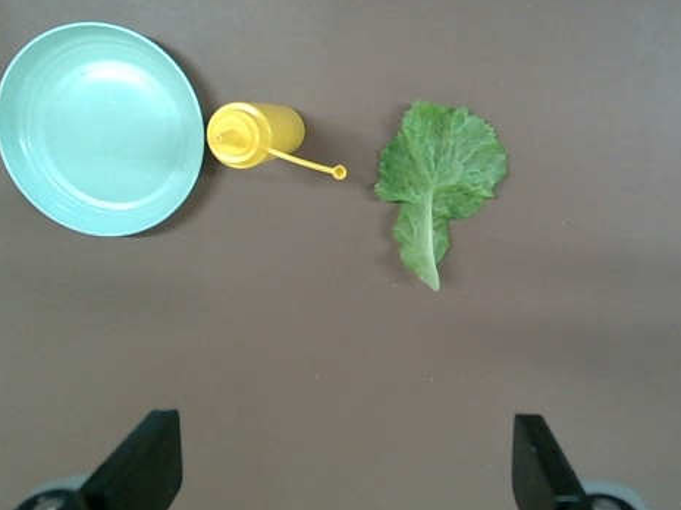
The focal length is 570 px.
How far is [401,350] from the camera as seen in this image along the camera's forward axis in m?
0.59

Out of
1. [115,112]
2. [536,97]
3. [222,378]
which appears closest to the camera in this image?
[536,97]

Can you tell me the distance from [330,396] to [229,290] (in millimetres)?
154

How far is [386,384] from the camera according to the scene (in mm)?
601

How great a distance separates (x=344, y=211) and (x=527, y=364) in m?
0.24

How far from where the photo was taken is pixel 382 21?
51.0 centimetres

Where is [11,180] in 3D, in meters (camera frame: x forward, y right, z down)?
(0.593, -0.329, -0.075)

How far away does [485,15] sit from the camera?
0.50 metres

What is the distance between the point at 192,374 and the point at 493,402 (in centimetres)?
31.8

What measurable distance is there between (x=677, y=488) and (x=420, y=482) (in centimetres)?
27.6

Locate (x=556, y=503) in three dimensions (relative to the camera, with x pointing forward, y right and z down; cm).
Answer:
(11.2, 4.3, 5.0)

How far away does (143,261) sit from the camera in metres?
0.60

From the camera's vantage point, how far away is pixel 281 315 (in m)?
0.59

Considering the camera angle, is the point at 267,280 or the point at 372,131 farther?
the point at 267,280

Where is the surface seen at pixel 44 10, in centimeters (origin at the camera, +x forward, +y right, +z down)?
(54.5, -27.9, -23.1)

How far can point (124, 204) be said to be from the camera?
1.887 feet

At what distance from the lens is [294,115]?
516 millimetres

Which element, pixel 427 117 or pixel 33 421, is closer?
pixel 427 117

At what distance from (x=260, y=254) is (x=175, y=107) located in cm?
16.3

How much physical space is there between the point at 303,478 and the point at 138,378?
20.7cm

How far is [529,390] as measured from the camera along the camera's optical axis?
0.58 meters

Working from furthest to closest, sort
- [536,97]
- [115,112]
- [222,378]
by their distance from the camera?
1. [222,378]
2. [115,112]
3. [536,97]

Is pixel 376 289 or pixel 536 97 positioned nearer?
pixel 536 97
